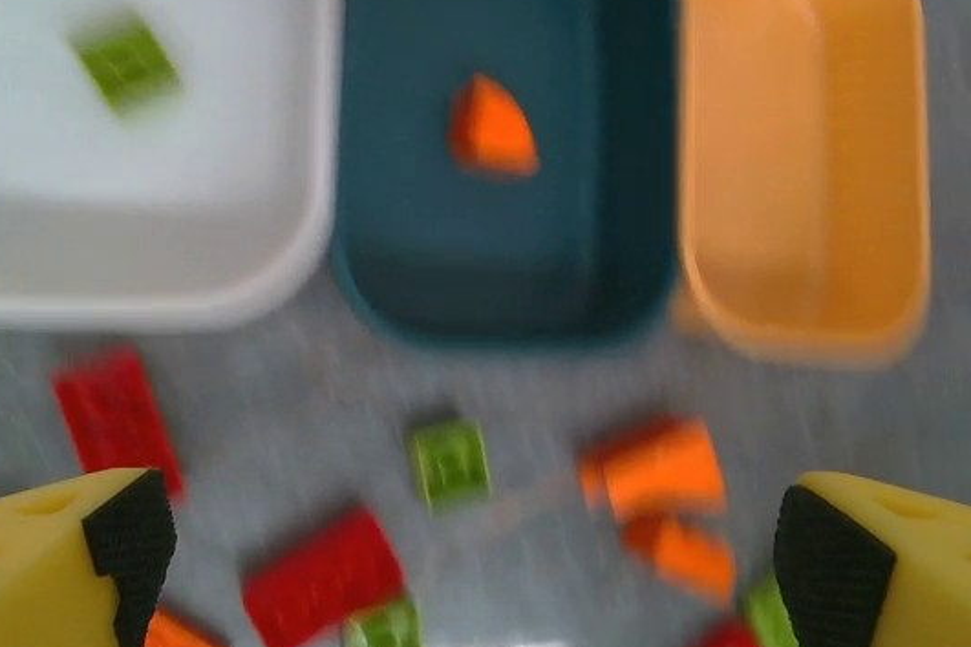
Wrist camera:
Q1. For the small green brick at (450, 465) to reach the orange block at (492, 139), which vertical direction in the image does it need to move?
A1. up

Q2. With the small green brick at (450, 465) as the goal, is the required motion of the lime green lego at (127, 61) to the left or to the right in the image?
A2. right

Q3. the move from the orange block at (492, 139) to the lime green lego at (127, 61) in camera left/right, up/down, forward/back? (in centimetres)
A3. left by 15.5 cm / up by 2.8 cm / back by 4.2 cm

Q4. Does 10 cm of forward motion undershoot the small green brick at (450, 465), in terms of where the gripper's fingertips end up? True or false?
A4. true

